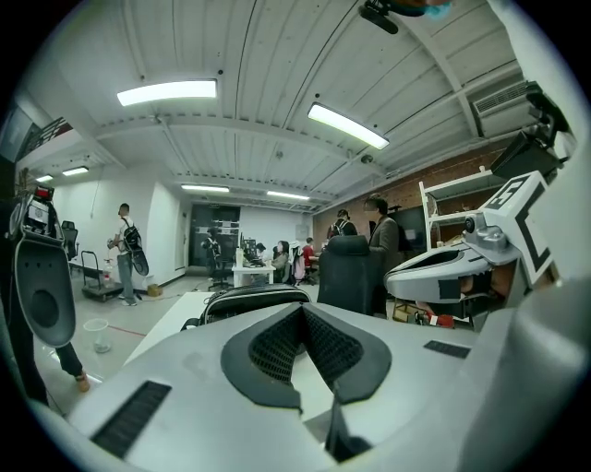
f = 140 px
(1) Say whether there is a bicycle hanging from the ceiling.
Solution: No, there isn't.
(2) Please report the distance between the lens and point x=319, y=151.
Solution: It's 7.0 feet away.
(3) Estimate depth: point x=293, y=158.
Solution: About 8.5 feet.
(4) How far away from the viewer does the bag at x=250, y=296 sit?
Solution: Maybe 0.9 feet.
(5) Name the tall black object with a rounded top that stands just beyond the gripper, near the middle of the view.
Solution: It is the back of a black office chair.
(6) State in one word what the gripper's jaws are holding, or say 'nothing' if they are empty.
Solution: Nothing
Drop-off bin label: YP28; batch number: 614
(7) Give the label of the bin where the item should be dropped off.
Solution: YP28
